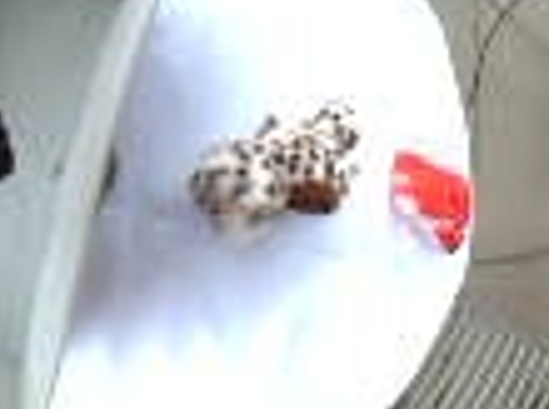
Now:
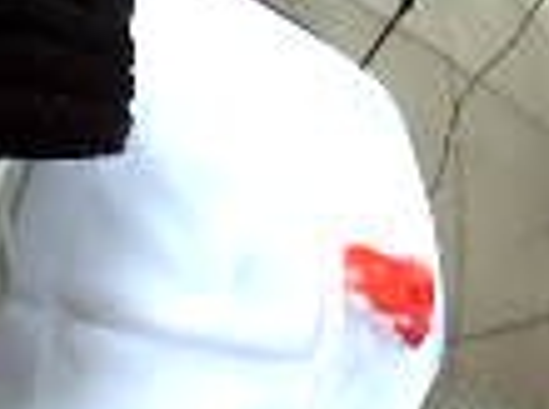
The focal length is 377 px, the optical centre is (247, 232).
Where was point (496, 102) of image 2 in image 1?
[522, 33]
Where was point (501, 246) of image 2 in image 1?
[518, 177]
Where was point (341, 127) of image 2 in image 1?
[393, 40]
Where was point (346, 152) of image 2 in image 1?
[397, 64]
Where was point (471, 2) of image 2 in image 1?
out of view
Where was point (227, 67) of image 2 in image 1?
out of view
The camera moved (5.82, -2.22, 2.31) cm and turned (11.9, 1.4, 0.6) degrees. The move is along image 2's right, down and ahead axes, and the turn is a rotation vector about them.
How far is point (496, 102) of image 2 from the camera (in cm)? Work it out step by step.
Same point in image 1: (522, 33)
Lens distortion: too large to triangulate
Estimated depth ≈ 211.4 cm
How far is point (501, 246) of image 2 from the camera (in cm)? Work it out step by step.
Same point in image 1: (518, 177)
Lens distortion: too large to triangulate
Estimated depth ≈ 193.9 cm
